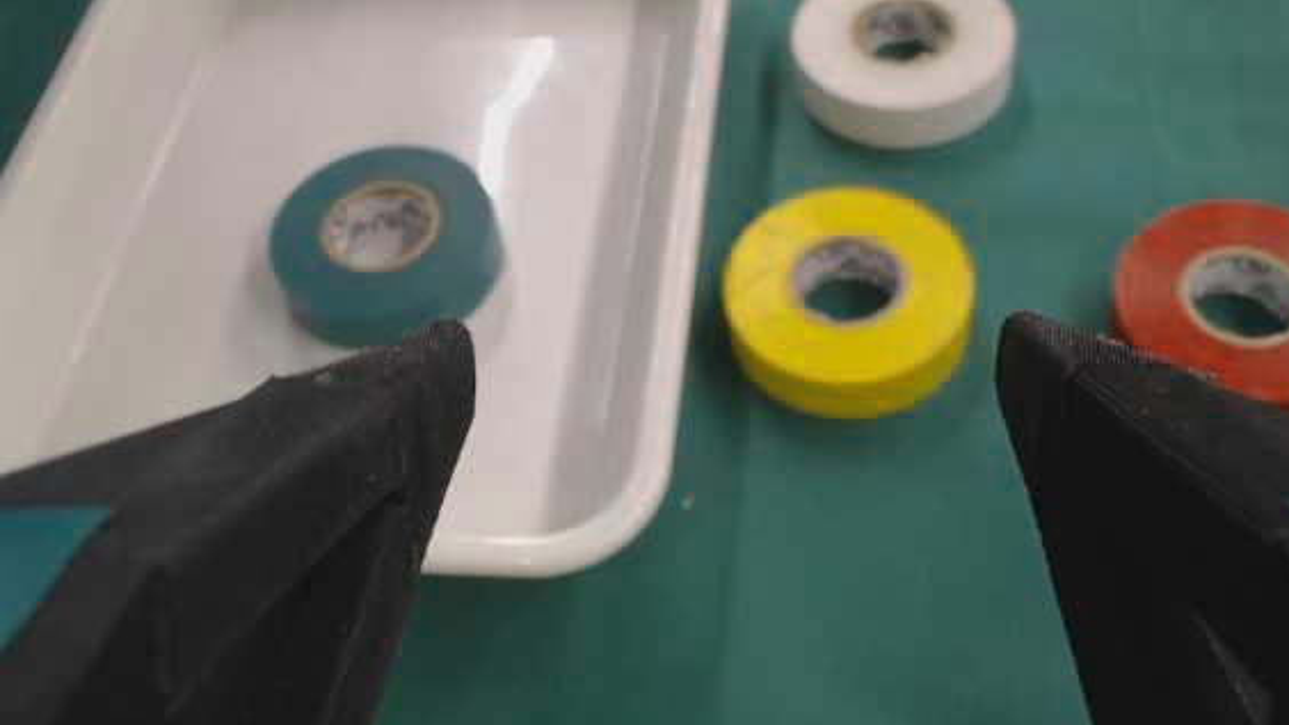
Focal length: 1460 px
In the real world, how wide is the yellow roll @ (865, 367)?
=> 73 millimeters
Please tell me the depth of the yellow roll @ (865, 367) as seen from the camera.
=> 413 millimeters
